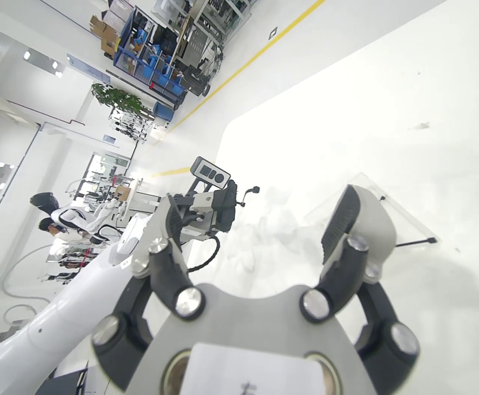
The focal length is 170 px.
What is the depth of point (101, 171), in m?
4.630
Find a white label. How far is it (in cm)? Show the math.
Position in the image: (217, 369)
Opposite edges: (187, 369), (321, 369)
Span in the image = 321 − 187 = 134 px
Actual span ≈ 3.5 cm
Depth = focal length × actual span ÷ span in the image = 170 × 3.5 ÷ 134 = 4.4 cm
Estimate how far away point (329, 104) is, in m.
0.306
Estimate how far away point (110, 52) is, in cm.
375.4
